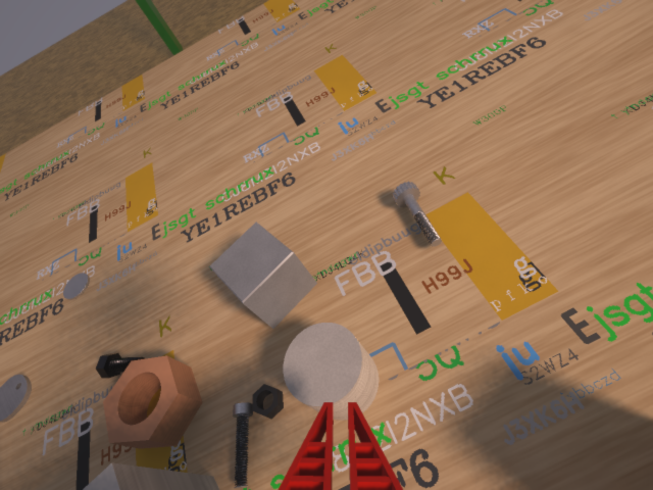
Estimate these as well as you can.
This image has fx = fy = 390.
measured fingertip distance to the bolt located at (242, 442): 0.083 m
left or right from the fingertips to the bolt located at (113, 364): left
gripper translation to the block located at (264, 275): left 0.036 m / up 0.018 m / forward 0.077 m
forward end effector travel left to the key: 0.108 m
